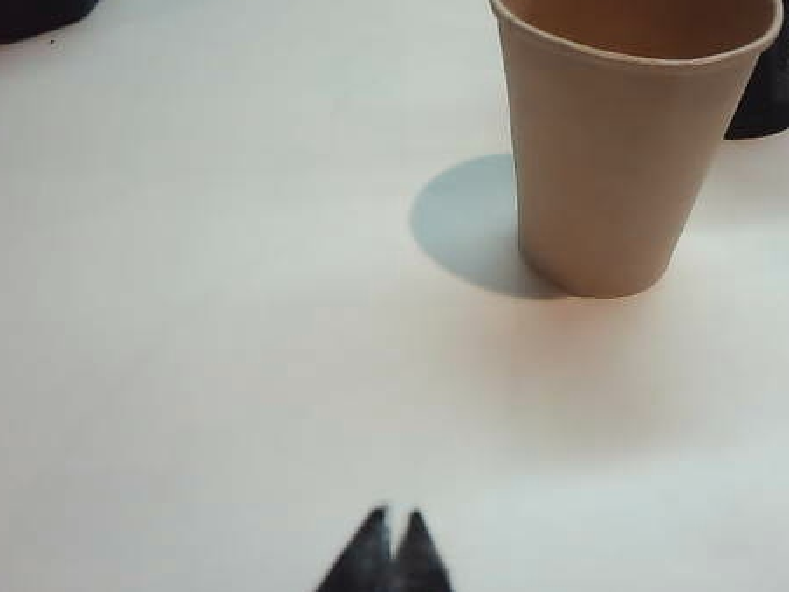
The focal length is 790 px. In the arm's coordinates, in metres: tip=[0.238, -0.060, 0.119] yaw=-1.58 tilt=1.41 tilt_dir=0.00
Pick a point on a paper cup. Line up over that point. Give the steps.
Paper cup: pixel (634, 109)
Where the gripper would land: below the picture
Offset right in the picture ≈ 0.048 m
Offset up in the picture ≈ 0.122 m
Picture right, in the arm's axes = (cos(yaw), sin(yaw)) = (cos(-1.58), sin(-1.58)) = (-0.009, -1.000)
Picture up, in the arm's axes = (-sin(yaw), cos(yaw)) = (1.000, -0.009)
Move = offset right × picture right + offset up × picture up = 0.048 × (-0.009, -1.000) + 0.122 × (1.000, -0.009) = (0.122, -0.049) m
New position = tip + move = (0.238, -0.060) + (0.122, -0.049) = (0.360, -0.109) m
Length of the move = √(0.122² + (-0.049)²) = 0.131 m
Lined up before moving (within 0.02 m)? 0.131 ≥ 0.02, so no
